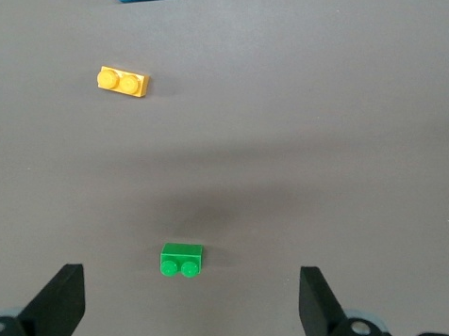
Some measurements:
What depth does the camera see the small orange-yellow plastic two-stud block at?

20.1 inches

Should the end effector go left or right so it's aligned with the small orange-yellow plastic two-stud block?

Left

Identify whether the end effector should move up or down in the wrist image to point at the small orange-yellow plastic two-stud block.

Up

